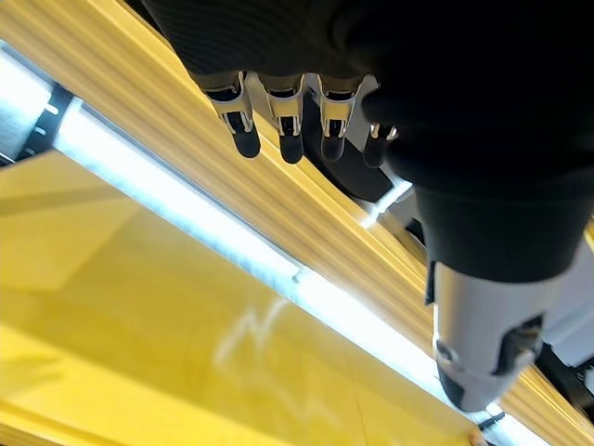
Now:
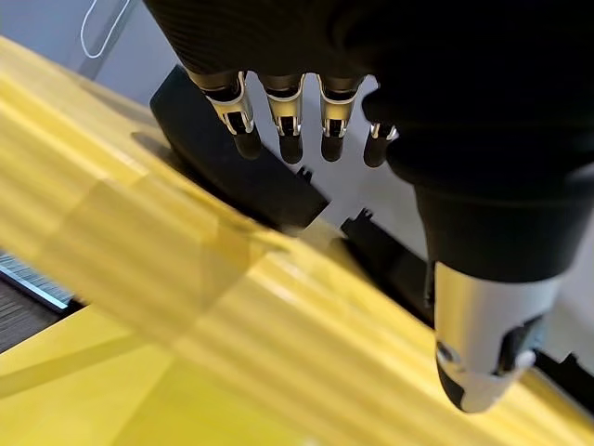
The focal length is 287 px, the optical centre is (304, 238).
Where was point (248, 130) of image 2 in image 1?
on the gripper
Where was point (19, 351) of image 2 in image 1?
out of view
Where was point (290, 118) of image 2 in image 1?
on the gripper
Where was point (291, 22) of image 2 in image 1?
on the gripper
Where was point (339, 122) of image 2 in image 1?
on the gripper
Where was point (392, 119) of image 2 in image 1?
on the gripper
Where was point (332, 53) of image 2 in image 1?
on the gripper
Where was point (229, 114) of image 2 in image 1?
on the gripper
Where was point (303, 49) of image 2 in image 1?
on the gripper
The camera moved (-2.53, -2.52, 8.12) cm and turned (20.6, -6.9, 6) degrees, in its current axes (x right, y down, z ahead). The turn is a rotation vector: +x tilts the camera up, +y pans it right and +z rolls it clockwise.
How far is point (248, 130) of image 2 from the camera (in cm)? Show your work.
Match in image 1: it moves with the camera, so can't triangulate
Depth by eye: about 15.5 cm
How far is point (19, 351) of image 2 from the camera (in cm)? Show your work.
Match in image 1: out of view, so can't triangulate
Depth by eye: about 36.2 cm
